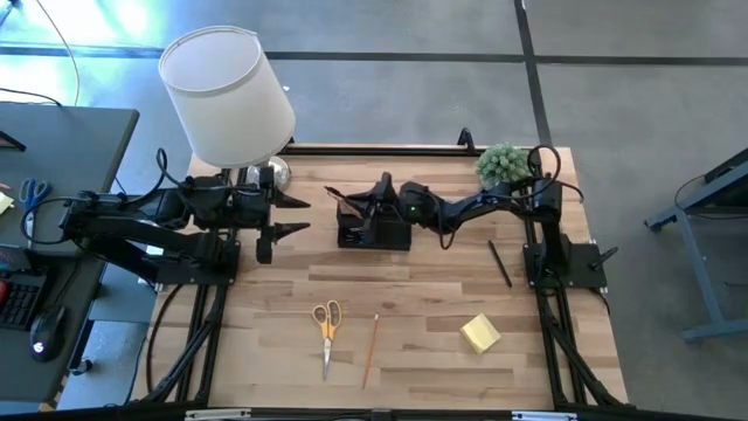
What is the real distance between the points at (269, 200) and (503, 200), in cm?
46.4
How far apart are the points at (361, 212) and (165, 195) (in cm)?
45.0
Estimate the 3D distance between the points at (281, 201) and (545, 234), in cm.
57.4
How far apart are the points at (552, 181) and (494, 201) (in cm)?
11.3
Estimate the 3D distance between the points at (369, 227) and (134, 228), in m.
0.526
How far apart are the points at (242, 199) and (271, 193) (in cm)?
6.5
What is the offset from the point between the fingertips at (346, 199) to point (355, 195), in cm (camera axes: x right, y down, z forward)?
2.5, -0.9, -0.9
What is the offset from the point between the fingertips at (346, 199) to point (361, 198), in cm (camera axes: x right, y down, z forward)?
4.0, -0.3, -1.0
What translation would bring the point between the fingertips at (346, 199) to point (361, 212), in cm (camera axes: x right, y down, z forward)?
4.0, 3.4, -1.2
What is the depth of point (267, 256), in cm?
68.4
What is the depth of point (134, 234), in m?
0.824
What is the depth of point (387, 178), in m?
0.965
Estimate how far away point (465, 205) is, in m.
0.825
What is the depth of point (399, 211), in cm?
91.2
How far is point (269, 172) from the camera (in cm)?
73.7
